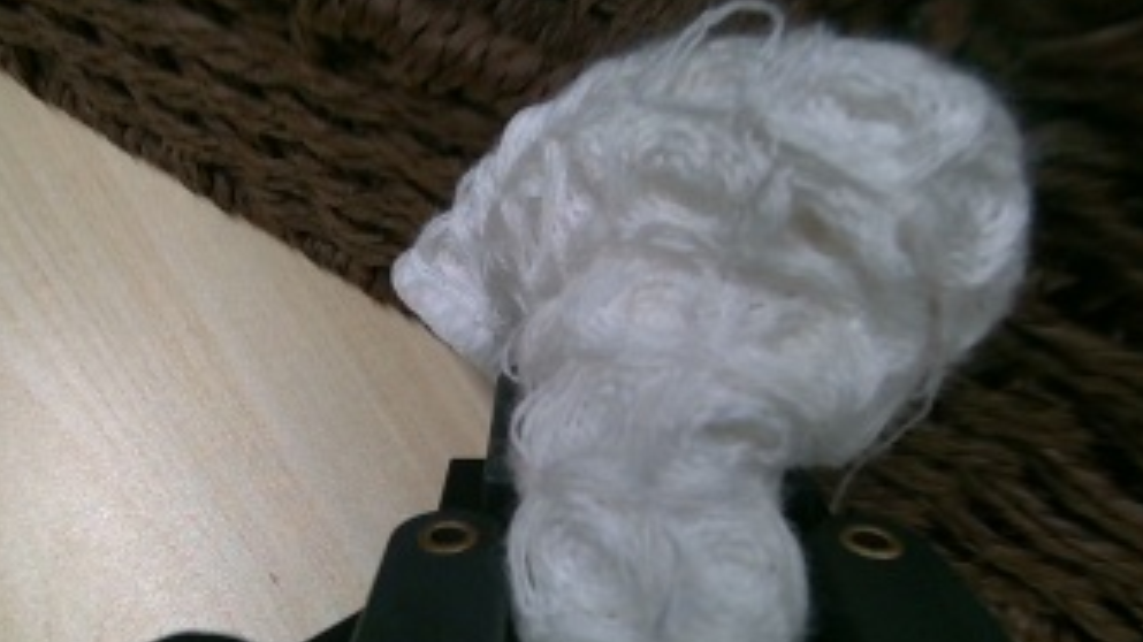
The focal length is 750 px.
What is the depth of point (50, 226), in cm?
14.3
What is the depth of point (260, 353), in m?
0.138
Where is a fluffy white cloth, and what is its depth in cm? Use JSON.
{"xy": [723, 250], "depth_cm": 6.6}
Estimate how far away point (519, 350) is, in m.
0.082
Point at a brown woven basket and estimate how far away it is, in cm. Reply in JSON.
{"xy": [315, 77], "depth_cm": 9.9}
